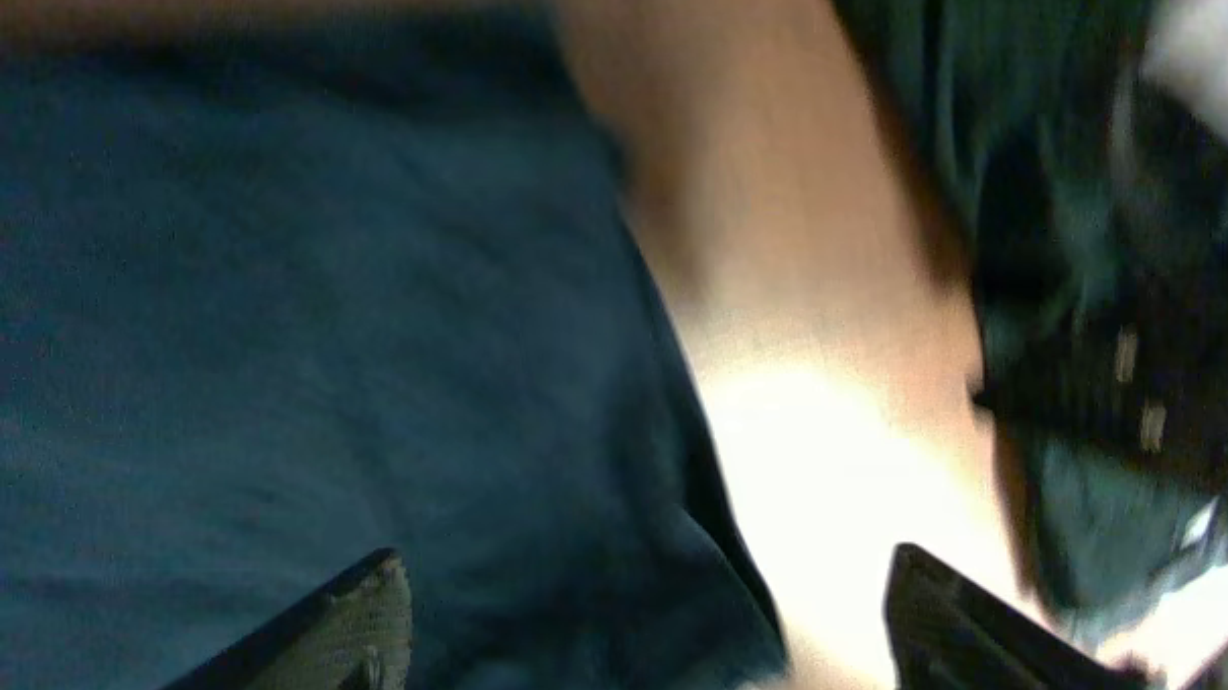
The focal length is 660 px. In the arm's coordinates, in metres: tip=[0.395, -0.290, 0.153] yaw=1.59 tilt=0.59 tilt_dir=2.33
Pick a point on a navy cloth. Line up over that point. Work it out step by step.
Navy cloth: pixel (339, 356)
Going straight down, the gripper lands at: (451, 411)
Gap right in the picture ≈ -0.037 m
Gap up in the picture ≈ 0.022 m
Picture right, in the arm's axes = (cos(yaw), sin(yaw)) = (cos(1.59), sin(1.59)) = (-0.019, 1.000)
Picture up, in the arm's axes = (-sin(yaw), cos(yaw)) = (-1.000, -0.019)
Move = gap right × picture right + gap up × picture up = -0.037 × (-0.019, 1.000) + 0.022 × (-1.000, -0.019) = (-0.021, -0.037) m
Goal = tip + move = (0.395, -0.290) + (-0.021, -0.037) = (0.374, -0.327) m
Distance to move = √((-0.021)² + (-0.037)²) = 0.043 m
Already lined up (within 0.02 m)? 0.043 ≥ 0.02, so no
